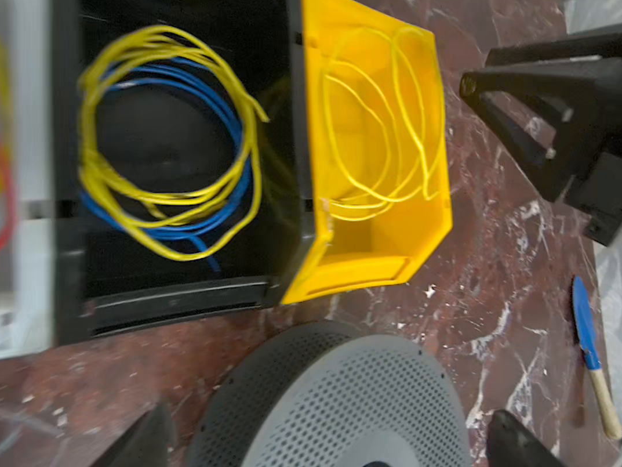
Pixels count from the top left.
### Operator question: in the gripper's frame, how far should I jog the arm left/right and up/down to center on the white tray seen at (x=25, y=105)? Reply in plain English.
Move the gripper 111 millimeters left and 55 millimeters up.

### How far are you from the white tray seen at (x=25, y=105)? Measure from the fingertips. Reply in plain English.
Looks like 151 millimeters.

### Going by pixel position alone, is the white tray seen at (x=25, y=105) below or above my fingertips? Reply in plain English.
The white tray seen at (x=25, y=105) appears above the fingertips in the image.

